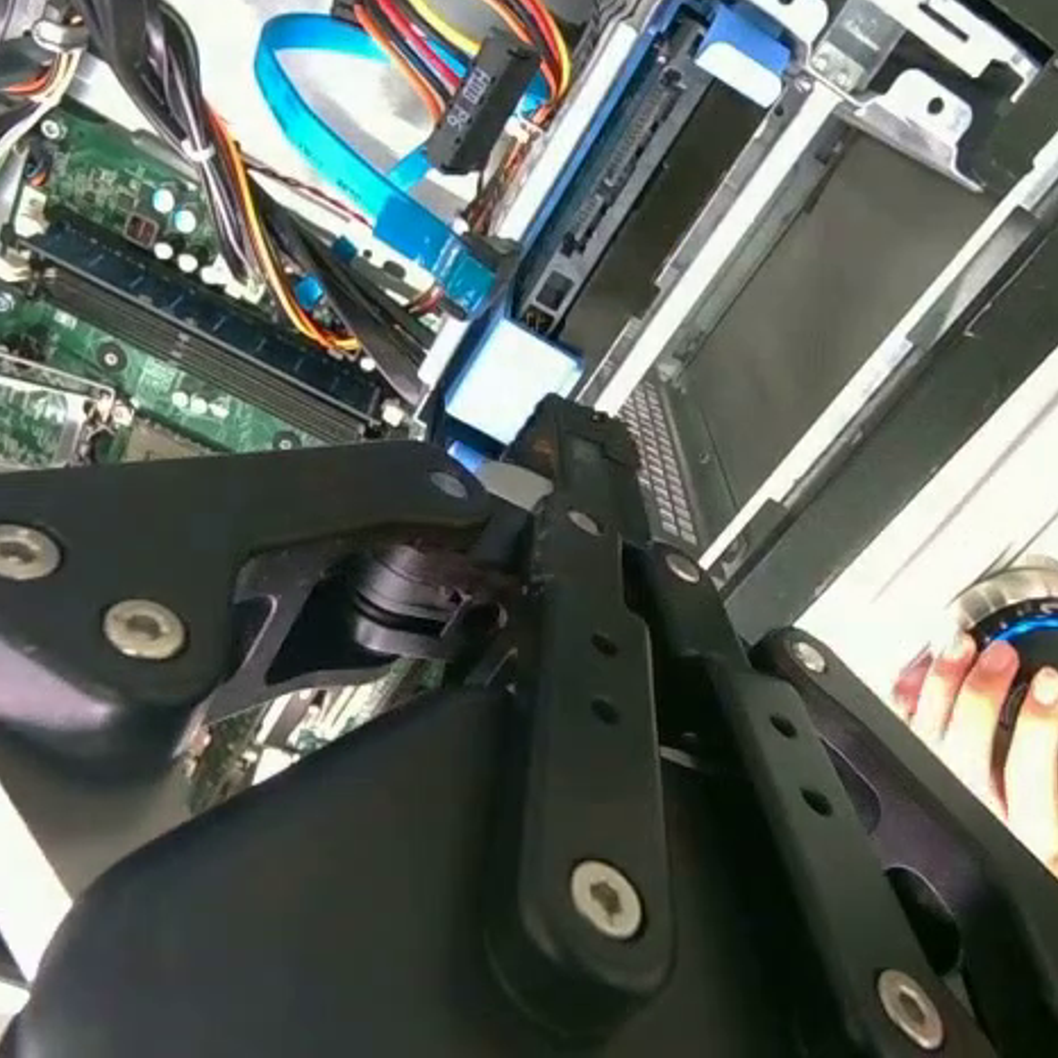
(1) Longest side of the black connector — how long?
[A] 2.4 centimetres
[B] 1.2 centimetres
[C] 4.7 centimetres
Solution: A
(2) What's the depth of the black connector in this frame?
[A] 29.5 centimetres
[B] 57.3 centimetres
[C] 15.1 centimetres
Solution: C
